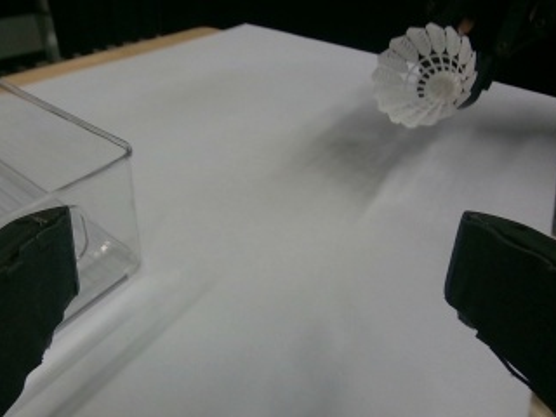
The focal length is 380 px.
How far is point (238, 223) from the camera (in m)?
0.258
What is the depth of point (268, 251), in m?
0.239
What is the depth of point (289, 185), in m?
0.298
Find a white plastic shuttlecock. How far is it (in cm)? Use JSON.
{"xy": [424, 77], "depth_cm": 26.7}
